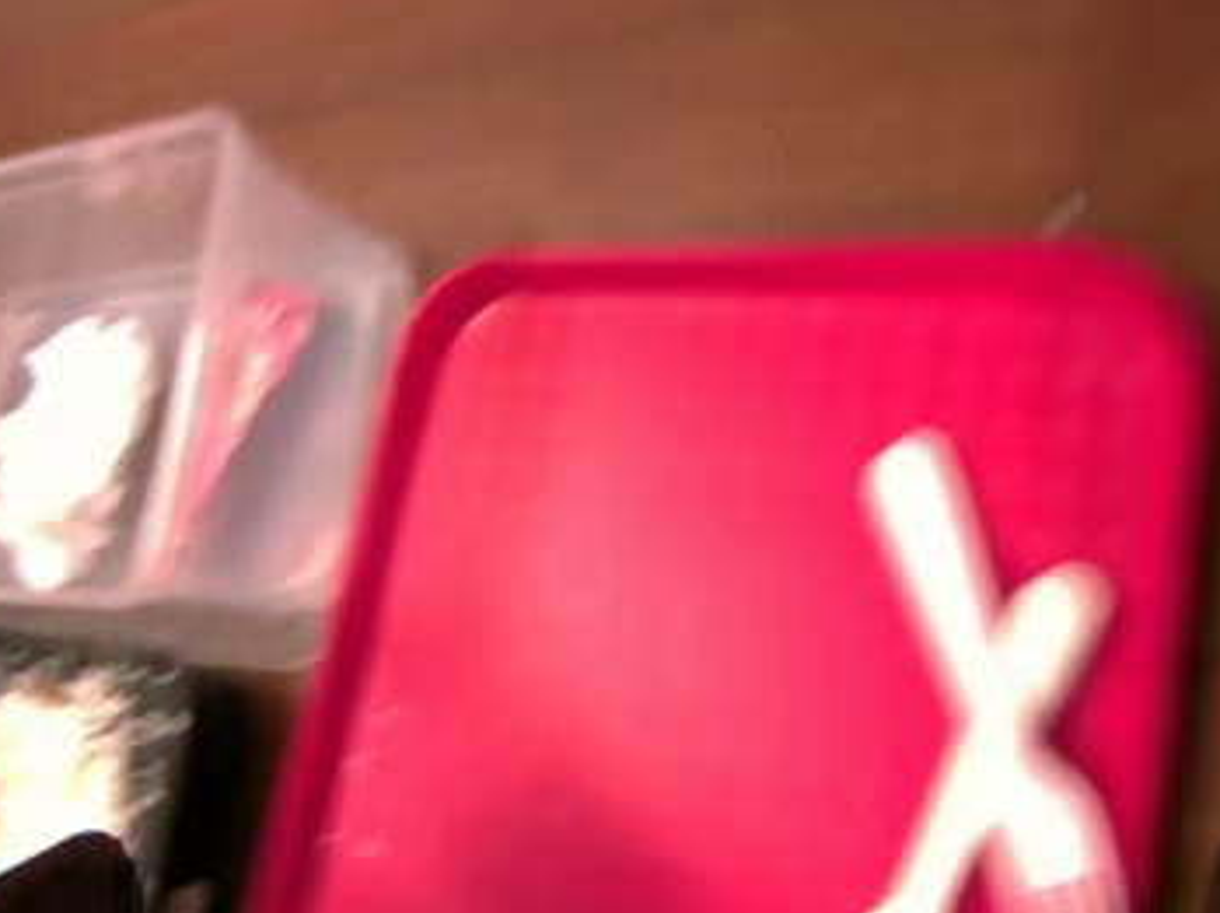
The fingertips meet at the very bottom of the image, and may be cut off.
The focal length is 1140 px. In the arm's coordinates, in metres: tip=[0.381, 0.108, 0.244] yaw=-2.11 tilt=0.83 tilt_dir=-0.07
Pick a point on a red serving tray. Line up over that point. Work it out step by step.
Red serving tray: pixel (627, 725)
Spot straight below the gripper: (1076, 843)
Gap right in the image ≈ -0.145 m
Gap up in the image ≈ 0.036 m
Image right, in the arm's axes = (cos(yaw), sin(yaw)) = (cos(-2.11), sin(-2.11)) = (-0.513, -0.858)
Image up, in the arm's axes = (-sin(yaw), cos(yaw)) = (0.858, -0.513)
Move = gap right × image right + gap up × image up = -0.145 × (-0.513, -0.858) + 0.036 × (0.858, -0.513) = (0.105, 0.106) m
Target = tip + move = (0.381, 0.108) + (0.105, 0.106) = (0.486, 0.214) m
Length of the move = √(0.105² + 0.106²) = 0.149 m
Already lined up (within 0.02 m)? 0.149 ≥ 0.02, so no
